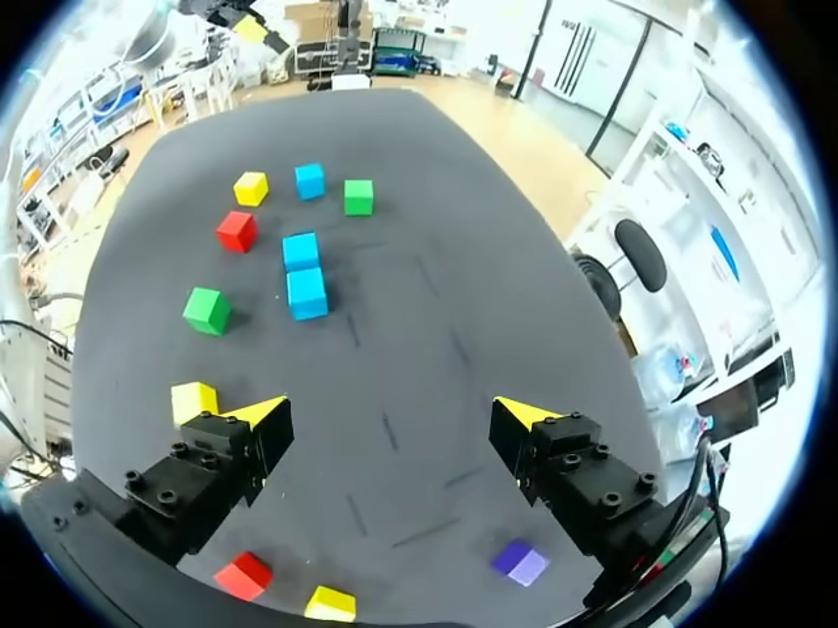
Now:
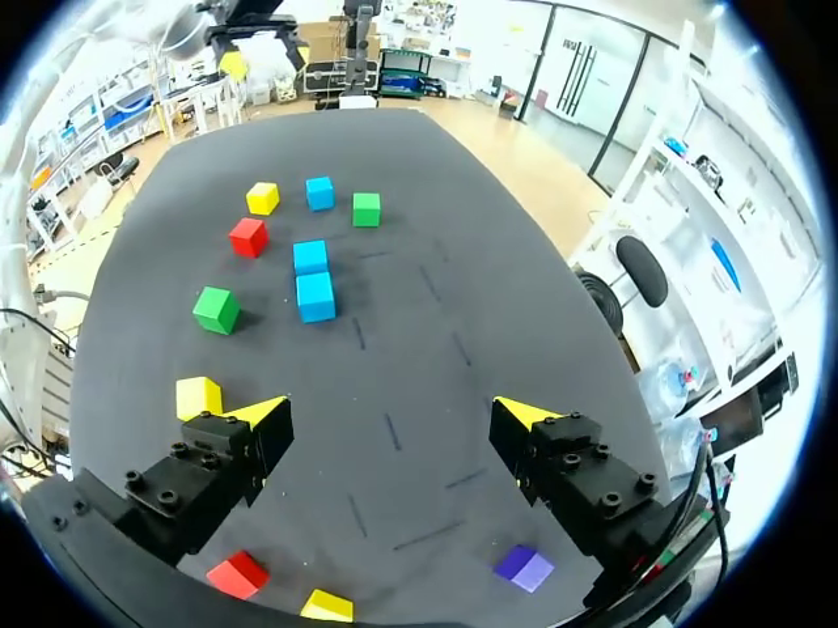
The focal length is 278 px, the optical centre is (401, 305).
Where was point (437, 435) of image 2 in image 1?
[434, 433]
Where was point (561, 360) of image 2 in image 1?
[559, 353]
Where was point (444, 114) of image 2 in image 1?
[439, 93]
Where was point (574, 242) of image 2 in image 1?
[571, 223]
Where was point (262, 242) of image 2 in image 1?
[251, 237]
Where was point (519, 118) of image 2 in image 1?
[515, 96]
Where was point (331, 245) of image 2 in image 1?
[323, 237]
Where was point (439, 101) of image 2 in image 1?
[434, 79]
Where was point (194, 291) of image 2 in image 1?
[184, 291]
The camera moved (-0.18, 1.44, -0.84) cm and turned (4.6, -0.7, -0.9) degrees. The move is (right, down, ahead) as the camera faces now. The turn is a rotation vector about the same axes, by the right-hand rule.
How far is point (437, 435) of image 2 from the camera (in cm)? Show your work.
Match in image 1: (434, 433)
Lens distortion: too large to triangulate
Depth ≈ 19.7 cm
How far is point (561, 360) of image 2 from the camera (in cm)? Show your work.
Match in image 1: (559, 353)
Lens distortion: too large to triangulate
Depth ≈ 24.8 cm
